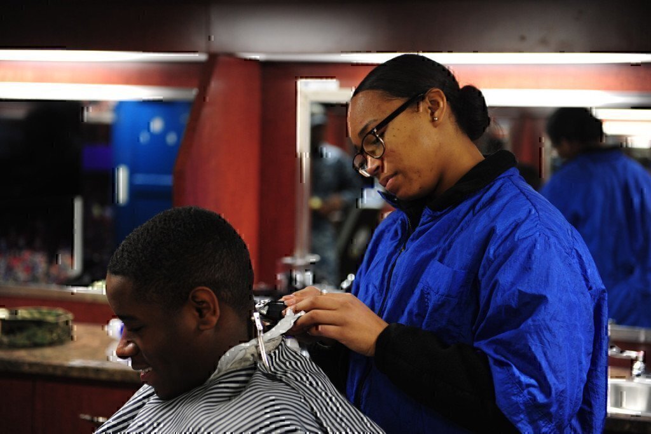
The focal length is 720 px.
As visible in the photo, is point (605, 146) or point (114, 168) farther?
point (114, 168)

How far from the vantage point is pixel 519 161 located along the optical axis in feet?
11.8

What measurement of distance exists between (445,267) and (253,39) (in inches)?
84.3

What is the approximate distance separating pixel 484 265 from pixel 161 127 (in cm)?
375

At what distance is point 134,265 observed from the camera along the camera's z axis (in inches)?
54.3

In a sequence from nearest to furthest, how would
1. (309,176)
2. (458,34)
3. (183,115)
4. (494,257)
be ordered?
(494,257)
(458,34)
(309,176)
(183,115)

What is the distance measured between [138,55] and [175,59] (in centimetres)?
21

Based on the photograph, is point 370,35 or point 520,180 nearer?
point 520,180

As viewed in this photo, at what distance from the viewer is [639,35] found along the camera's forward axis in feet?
9.39

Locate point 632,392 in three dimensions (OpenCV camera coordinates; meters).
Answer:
(1.23, 0.71, 2.88)

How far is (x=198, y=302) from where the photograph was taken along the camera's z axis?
4.57 feet

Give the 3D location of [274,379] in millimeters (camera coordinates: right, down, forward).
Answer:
(-104, 330, 1456)

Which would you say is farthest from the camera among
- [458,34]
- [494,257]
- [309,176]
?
[309,176]

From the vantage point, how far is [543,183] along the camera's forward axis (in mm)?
3592

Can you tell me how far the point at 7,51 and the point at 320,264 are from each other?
6.40 feet

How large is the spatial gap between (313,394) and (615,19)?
2.19 metres

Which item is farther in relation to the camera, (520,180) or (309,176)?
(309,176)

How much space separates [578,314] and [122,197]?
4281 mm

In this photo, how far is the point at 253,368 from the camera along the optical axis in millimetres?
1462

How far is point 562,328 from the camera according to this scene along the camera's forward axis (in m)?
1.33

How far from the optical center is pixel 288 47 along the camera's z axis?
3.30 metres

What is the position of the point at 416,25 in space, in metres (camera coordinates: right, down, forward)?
(0.39, -0.82, 3.06)

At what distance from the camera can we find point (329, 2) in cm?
317
